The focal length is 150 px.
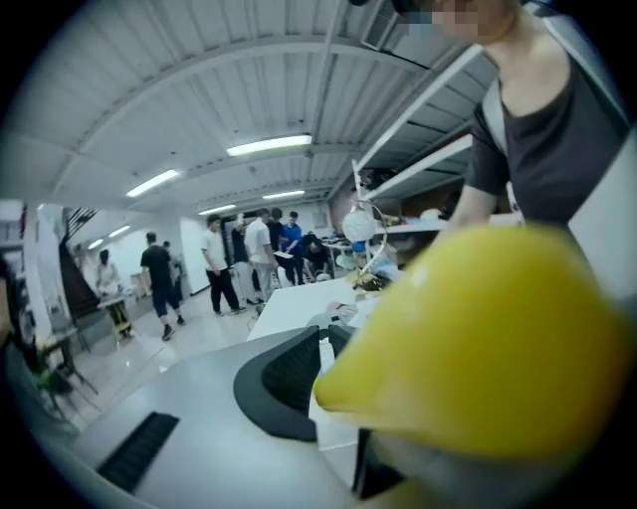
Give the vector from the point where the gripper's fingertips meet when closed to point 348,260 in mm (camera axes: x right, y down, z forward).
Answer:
(144, -6, 683)

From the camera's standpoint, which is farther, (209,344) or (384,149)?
(209,344)

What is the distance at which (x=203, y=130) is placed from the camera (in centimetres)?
151.0

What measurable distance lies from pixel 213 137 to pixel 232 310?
3072 millimetres

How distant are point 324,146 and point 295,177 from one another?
5.805 feet

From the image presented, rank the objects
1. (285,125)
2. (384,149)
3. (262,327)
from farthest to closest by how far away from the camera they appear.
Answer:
(285,125) > (384,149) > (262,327)

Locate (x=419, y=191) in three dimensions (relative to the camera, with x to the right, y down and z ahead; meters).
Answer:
(1.201, -0.739, 1.559)

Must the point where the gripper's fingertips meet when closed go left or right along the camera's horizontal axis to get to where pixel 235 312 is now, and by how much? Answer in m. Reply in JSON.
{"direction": "left", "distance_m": 1.630}

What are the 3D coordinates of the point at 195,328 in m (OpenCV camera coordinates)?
(-2.152, 1.324, 1.988)

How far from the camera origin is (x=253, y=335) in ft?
1.48

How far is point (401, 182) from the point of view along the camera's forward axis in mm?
1150

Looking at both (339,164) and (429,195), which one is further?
(339,164)

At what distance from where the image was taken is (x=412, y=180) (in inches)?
44.08

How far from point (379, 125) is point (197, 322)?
4.84 metres

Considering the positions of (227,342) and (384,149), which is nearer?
(384,149)

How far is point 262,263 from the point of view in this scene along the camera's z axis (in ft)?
6.72

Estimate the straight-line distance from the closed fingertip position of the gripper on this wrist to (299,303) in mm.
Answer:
598

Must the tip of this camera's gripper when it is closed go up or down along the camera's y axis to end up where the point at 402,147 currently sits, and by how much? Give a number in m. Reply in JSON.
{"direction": "up", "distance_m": 1.142}

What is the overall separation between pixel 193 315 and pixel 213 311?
0.47 m

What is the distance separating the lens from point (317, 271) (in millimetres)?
3068

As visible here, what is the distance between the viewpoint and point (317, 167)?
377.3 cm

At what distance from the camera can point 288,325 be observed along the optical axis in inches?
19.52

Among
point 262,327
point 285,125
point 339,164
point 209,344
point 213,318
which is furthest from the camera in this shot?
point 339,164

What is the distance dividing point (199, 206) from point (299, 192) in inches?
134.78

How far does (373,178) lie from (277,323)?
1657mm

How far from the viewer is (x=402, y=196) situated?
1820 mm

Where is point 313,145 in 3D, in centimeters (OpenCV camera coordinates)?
(-14.5, -211.7, 261.5)
